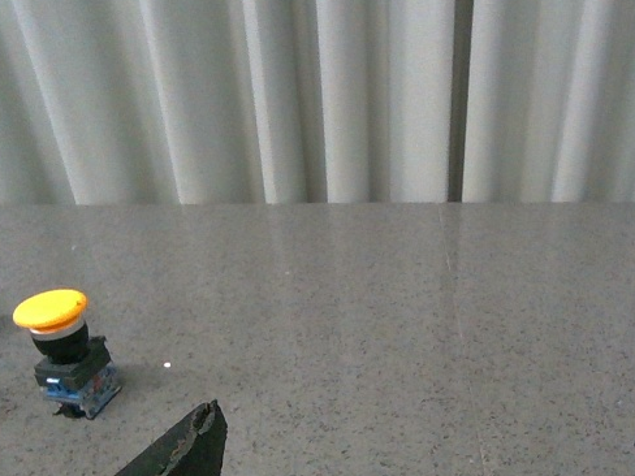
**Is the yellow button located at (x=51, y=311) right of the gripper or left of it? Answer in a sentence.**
I'd say left.

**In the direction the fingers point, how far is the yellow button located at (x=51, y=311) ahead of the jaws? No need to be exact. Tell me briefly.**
Around 18 cm to go.

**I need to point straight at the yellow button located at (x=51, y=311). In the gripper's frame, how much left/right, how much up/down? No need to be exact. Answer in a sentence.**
Shift 20 cm left and 9 cm down.

